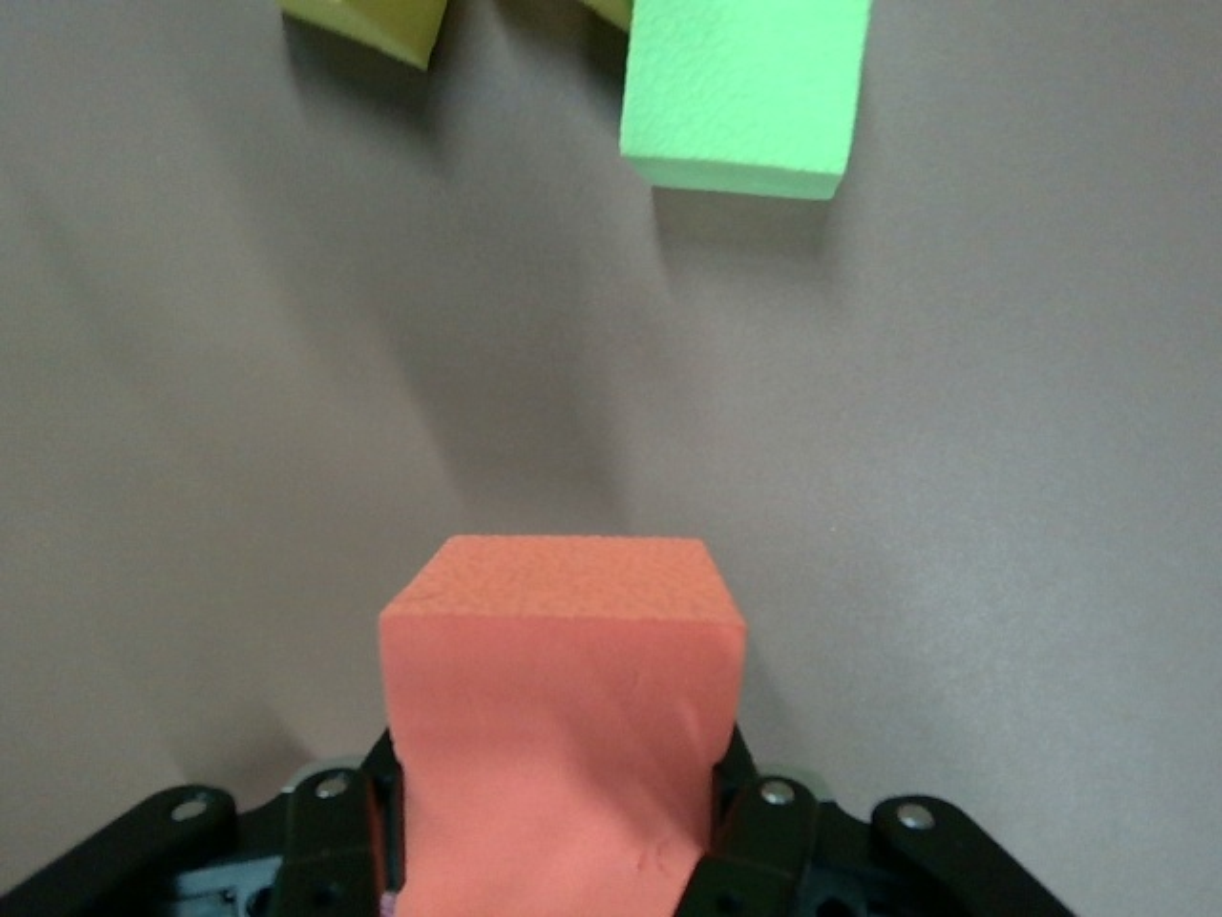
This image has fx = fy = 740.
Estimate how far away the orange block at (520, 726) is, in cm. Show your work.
Physical size ≈ 5.7 cm
Endpoints: (390, 726), (732, 726)
Size in pixels = 732 - 390 = 342 px
Depth = focal length * physical size / size in pixels = 740 * 5.7 / 342 = 12.3 cm
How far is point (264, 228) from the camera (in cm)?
28.1
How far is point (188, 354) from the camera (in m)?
0.298
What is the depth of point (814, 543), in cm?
27.1
